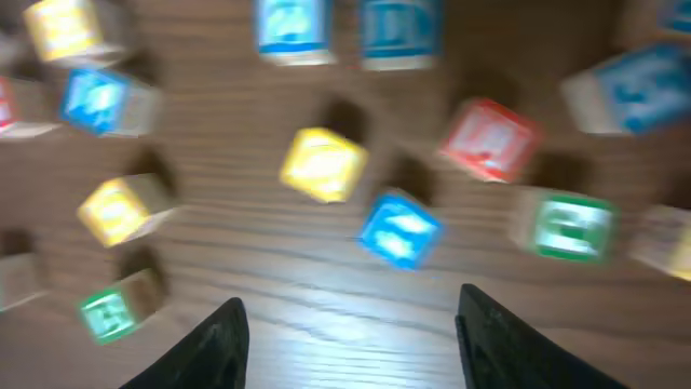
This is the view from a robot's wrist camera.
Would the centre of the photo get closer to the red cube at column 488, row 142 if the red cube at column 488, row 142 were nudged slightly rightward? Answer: no
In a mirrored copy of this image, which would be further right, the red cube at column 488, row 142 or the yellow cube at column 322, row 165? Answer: the yellow cube
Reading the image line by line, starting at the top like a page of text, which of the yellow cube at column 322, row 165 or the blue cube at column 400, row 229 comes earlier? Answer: the yellow cube
